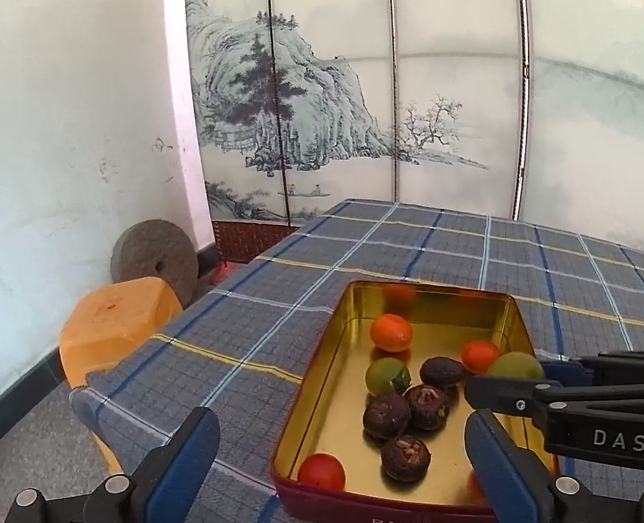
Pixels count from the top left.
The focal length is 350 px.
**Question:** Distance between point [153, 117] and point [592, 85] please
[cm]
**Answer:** 175.3 centimetres.

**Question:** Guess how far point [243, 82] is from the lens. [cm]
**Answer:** 139.5 centimetres.

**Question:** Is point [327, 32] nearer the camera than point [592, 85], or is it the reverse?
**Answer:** Point [592, 85].

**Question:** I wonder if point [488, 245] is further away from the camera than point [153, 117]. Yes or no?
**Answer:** No.

